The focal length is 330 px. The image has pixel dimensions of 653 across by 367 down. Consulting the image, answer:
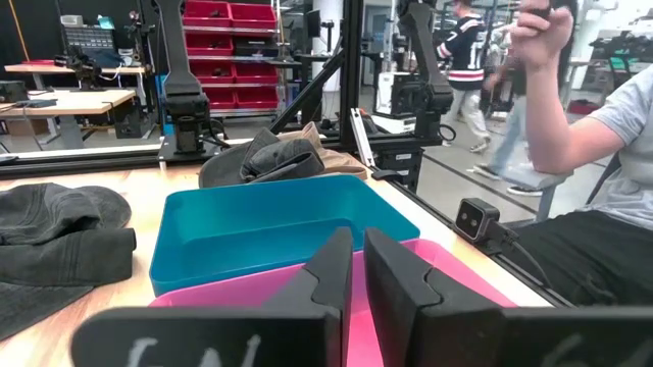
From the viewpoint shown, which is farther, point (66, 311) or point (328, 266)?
point (66, 311)

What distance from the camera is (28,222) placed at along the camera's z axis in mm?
384

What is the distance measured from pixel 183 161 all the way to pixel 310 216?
390mm

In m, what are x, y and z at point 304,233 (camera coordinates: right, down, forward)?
(-0.036, 0.069, 0.476)

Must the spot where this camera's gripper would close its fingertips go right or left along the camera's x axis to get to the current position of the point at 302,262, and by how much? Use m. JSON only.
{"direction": "left", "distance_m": 0.035}

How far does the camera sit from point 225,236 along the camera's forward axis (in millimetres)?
459

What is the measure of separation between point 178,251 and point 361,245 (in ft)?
0.768

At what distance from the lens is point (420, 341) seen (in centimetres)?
5.9

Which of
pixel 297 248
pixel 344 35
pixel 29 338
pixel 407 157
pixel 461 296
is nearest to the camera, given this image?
pixel 461 296

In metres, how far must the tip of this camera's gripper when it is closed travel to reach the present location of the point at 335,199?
0.389

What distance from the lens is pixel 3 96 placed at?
1.738 metres

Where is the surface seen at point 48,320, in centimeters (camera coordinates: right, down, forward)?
(-27.4, 13.1, 31.9)

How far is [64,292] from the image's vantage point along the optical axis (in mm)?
334

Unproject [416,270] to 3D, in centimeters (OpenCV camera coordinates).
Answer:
(1.9, 1.9, 7.4)

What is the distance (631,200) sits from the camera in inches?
23.99

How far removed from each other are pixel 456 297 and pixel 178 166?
2.513ft

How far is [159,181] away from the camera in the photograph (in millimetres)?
652

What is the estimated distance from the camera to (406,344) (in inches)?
2.62

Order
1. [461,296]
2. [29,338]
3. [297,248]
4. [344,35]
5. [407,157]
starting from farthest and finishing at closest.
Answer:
[407,157] > [344,35] > [297,248] > [29,338] > [461,296]

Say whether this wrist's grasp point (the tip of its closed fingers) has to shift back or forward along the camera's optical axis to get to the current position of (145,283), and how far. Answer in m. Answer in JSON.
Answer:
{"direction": "forward", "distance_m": 0.264}

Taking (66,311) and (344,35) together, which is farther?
(344,35)

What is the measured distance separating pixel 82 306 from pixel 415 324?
40.0cm

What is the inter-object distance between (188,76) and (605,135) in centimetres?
80.6

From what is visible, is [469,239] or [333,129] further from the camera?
[333,129]

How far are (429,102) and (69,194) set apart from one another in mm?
784

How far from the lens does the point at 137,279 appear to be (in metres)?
0.380

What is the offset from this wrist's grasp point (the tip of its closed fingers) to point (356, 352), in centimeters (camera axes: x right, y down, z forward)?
(1.4, 12.7, 18.0)
